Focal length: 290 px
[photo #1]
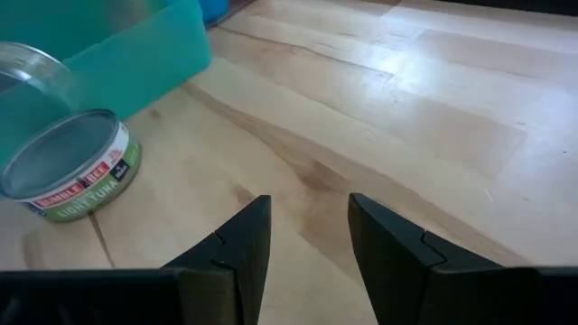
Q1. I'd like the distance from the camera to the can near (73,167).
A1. About 18.7 centimetres.

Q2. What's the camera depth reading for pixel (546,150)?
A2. It's 15.7 centimetres away.

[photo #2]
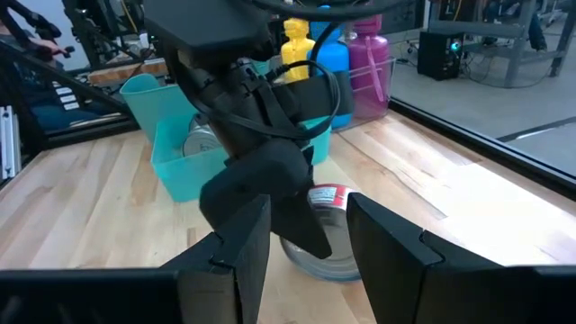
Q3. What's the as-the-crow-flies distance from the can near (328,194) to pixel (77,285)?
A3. Just about 21.1 centimetres.

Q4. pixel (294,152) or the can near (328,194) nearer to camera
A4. The closer one is pixel (294,152).

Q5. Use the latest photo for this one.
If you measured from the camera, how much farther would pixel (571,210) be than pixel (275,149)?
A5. 14.5 centimetres farther.

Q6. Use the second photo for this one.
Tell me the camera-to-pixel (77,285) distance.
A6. Approximately 3.5 centimetres.

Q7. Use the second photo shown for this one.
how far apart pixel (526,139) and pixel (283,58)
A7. Close to 210.7 centimetres.

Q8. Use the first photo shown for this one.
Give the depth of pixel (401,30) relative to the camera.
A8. Depth: 27.0 centimetres.

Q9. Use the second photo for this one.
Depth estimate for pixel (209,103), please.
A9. Maybe 21.0 centimetres.

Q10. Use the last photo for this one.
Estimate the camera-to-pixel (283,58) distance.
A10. It's roughly 58.8 centimetres from the lens.

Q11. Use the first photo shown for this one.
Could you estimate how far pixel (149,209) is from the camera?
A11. Its depth is about 19.6 centimetres.

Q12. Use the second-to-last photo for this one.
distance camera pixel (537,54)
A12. Around 20.7 centimetres.

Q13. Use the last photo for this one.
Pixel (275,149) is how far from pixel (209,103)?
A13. That's roughly 8.5 centimetres.

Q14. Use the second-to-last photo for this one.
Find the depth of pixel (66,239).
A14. That's 19.5 centimetres.

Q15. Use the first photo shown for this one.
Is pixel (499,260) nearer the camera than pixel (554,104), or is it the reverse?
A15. Pixel (499,260) is closer.

